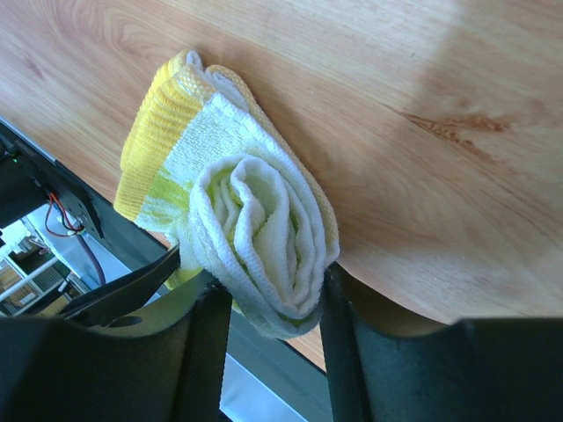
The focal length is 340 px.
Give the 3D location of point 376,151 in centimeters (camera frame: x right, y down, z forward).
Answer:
(2.9, -1.7, 10.1)

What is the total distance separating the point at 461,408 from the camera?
0.040 meters

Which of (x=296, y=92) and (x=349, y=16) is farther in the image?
(x=296, y=92)

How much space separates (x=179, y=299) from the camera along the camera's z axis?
89 millimetres

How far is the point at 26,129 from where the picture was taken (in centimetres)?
33.1

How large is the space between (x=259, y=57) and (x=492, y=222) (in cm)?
8.4

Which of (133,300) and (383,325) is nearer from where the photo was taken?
(383,325)

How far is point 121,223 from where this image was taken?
310 millimetres

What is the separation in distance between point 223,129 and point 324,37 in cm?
4.5

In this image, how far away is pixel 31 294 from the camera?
3.942m

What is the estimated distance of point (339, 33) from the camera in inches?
3.40

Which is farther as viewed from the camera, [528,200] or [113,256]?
[113,256]

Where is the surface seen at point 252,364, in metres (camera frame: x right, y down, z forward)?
(-0.024, 0.147, 0.323)

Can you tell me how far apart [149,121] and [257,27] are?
0.185 feet

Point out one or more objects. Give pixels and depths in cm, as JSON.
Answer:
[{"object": "small towel", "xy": [254, 237], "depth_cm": 10.7}]

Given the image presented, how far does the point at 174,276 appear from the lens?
0.575 feet

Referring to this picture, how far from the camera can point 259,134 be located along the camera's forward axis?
11.2cm

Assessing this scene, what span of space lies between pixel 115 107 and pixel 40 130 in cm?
17.0
